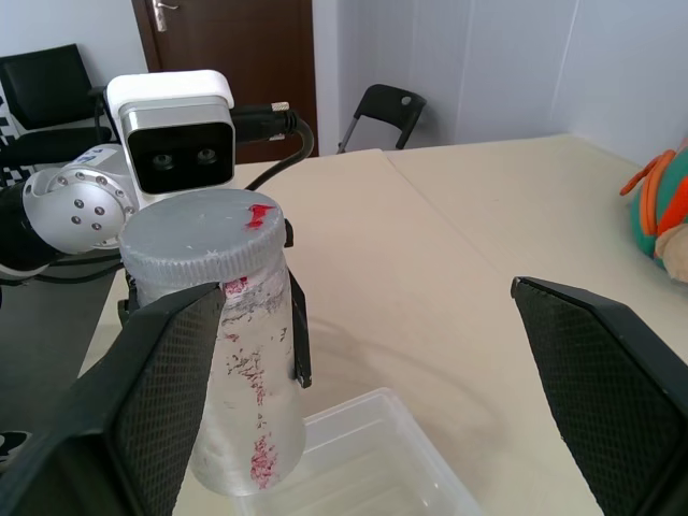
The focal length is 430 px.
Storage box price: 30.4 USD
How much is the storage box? The storage box costs 30.4 USD.
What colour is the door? The door is dark brown.
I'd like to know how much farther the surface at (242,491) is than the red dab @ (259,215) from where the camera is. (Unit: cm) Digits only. 3.2
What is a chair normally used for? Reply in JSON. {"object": "chair", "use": "sitting on"}
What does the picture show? A white robot arm holds a clear plastic jar with red marks above a pale table, with dark gripper jaws in the foreground and chairs and a door behind.
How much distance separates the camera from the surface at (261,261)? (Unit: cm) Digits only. 13.6
